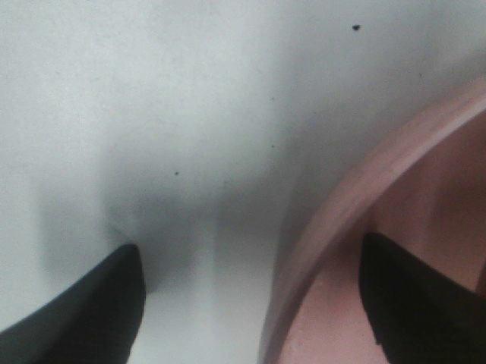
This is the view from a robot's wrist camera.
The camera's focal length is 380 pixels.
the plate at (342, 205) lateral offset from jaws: Right by 0.03 meters
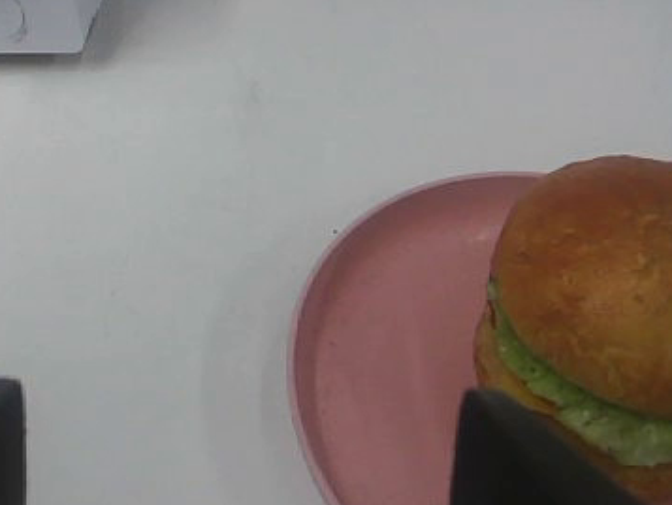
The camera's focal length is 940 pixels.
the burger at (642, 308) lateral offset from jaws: Right by 0.13 meters
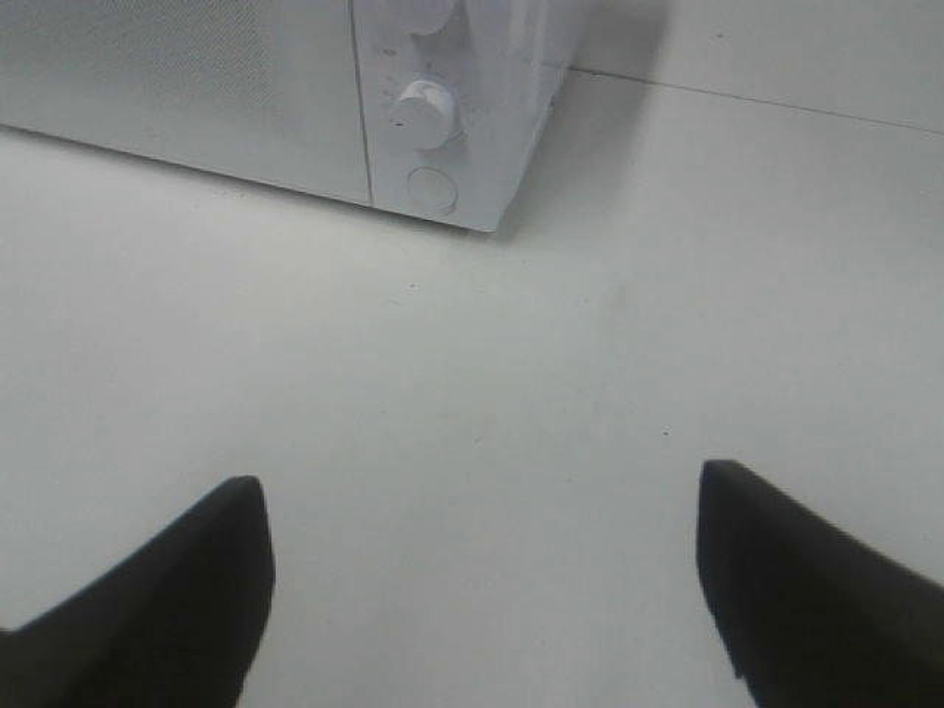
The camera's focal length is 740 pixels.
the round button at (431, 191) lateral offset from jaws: Left by 0.02 meters
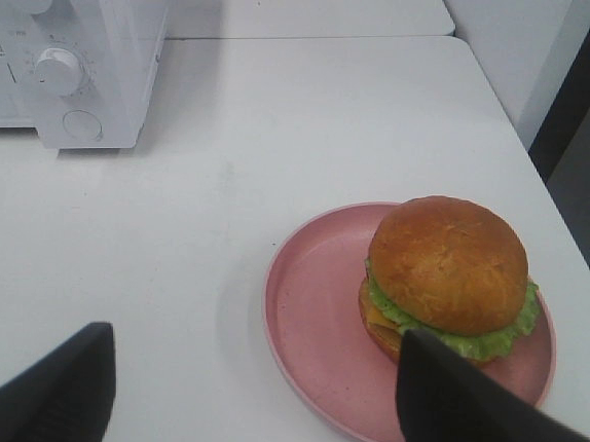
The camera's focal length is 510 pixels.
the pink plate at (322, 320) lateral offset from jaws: Right by 0.05 meters
